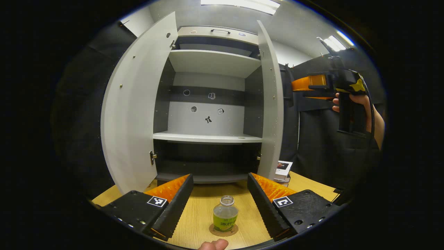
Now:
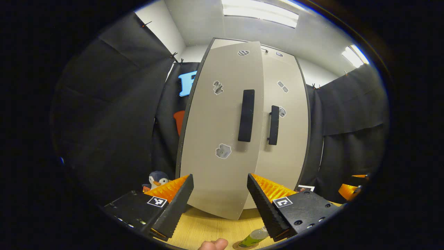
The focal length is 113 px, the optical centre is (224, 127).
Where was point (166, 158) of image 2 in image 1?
hidden
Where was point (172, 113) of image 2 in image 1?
hidden
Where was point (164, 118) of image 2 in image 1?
hidden
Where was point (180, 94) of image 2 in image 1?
hidden
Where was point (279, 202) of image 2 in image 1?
on the gripper
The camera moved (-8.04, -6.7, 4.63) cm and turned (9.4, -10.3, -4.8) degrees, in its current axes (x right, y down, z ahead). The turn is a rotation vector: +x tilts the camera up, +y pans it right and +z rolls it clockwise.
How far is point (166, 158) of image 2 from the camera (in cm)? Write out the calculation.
Match in image 1: hidden, so can't triangulate
Depth ≈ 99.9 cm
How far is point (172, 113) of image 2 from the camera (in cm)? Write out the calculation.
Match in image 1: hidden, so can't triangulate
Depth ≈ 106.3 cm
